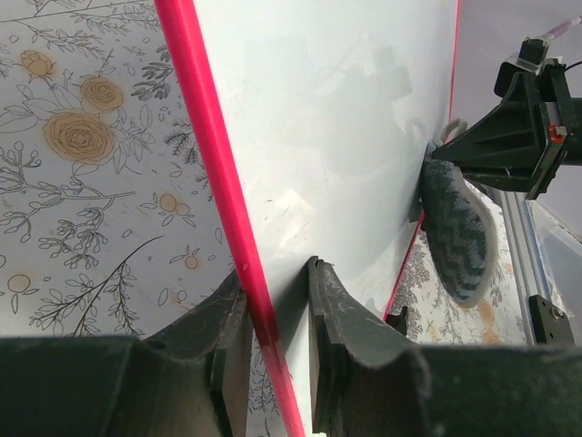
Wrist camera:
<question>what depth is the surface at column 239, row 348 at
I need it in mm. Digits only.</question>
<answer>92</answer>
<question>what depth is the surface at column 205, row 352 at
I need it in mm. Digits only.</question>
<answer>68</answer>
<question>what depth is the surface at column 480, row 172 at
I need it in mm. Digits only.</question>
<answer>334</answer>
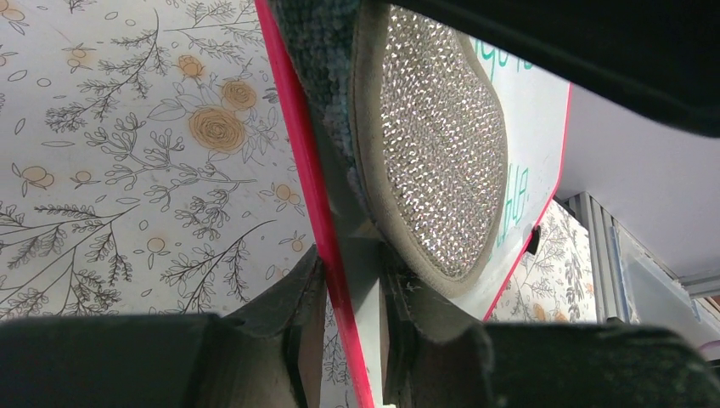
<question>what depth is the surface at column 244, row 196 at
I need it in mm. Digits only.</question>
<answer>255</answer>
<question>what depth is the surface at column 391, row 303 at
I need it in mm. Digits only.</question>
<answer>98</answer>
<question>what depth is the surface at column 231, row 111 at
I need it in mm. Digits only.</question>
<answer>277</answer>
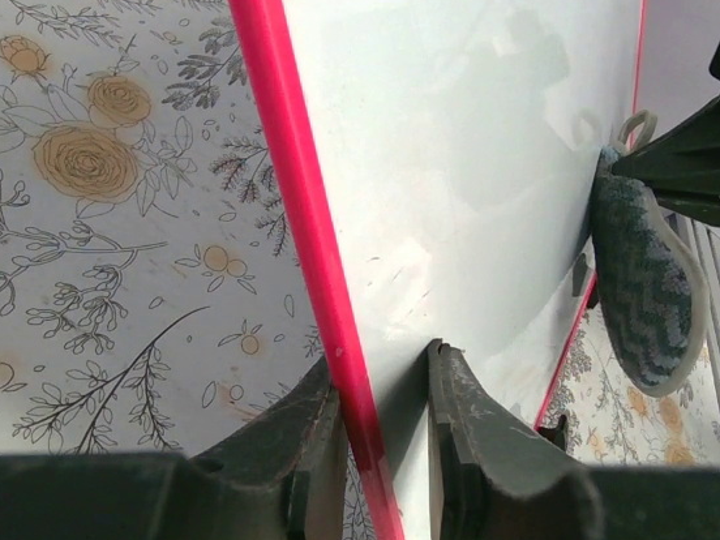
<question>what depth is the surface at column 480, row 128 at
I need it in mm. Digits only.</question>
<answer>149</answer>
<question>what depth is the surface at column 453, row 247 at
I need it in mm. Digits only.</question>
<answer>144</answer>
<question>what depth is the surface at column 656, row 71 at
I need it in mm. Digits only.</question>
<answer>480</answer>
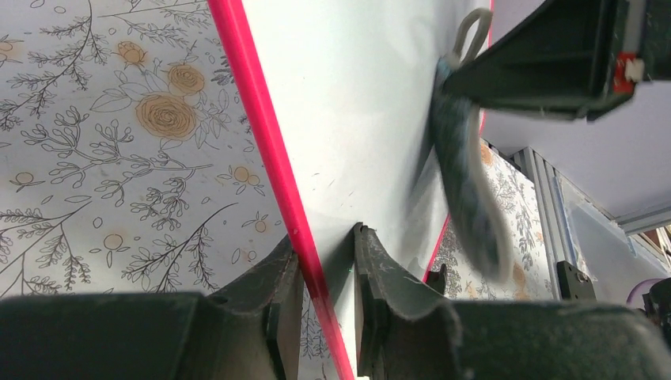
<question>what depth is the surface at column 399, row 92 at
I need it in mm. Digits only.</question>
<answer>165</answer>
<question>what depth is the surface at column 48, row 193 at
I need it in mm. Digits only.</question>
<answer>183</answer>
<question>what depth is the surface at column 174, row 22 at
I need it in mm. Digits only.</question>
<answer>278</answer>
